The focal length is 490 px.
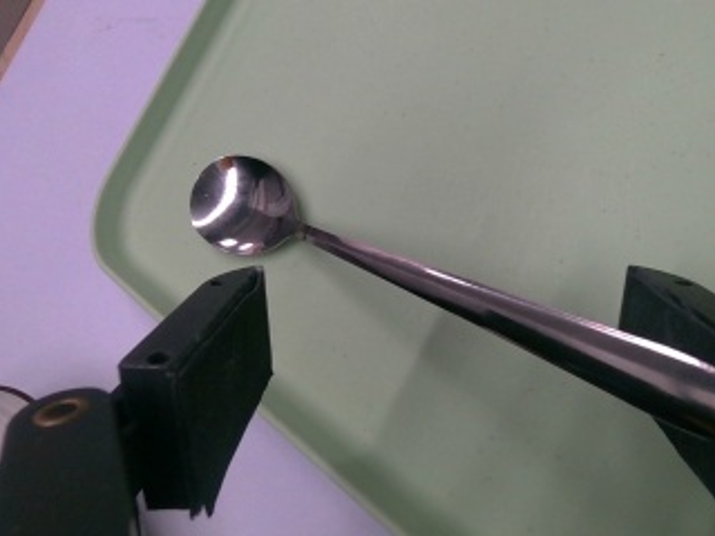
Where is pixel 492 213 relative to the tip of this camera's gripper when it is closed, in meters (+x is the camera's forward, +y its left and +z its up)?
(0.025, -0.021, 0.023)

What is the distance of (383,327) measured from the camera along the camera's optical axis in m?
0.146

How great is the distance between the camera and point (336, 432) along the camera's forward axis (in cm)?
14.3

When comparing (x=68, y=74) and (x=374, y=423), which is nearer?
(x=374, y=423)

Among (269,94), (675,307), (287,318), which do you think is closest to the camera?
(675,307)

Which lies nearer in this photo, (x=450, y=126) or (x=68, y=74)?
(x=450, y=126)

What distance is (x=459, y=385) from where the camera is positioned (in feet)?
0.425

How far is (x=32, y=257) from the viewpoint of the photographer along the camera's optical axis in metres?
0.264

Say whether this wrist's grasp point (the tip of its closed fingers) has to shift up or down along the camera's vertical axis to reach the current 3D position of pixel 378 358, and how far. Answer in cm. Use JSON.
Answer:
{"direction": "down", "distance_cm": 1.9}

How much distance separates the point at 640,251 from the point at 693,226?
0.043ft

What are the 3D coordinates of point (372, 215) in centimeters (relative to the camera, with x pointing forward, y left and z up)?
(15.8, -0.5, 1.7)

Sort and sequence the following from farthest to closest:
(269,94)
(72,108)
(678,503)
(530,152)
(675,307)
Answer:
(72,108), (269,94), (530,152), (678,503), (675,307)

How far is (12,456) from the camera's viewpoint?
0.060 metres

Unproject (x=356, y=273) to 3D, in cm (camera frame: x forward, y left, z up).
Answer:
(15.6, 0.0, -0.2)

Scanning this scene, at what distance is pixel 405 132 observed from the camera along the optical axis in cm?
16.0

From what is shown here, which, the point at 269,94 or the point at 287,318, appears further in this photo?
the point at 269,94

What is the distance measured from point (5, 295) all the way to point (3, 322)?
15 mm

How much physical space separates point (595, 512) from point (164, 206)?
0.635 ft

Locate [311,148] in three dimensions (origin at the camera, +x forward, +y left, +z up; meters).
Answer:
(0.180, 0.016, 0.044)

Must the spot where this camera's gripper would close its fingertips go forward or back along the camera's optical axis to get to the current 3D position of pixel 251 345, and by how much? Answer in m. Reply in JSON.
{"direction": "back", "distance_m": 0.018}

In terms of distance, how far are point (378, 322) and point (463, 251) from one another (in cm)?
3.3

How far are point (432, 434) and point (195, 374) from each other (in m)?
0.078

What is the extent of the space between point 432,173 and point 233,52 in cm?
12.4

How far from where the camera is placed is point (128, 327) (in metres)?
0.210

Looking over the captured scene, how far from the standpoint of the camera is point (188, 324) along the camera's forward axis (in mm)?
80

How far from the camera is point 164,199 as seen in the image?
0.710ft

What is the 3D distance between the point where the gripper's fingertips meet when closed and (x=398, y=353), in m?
0.034
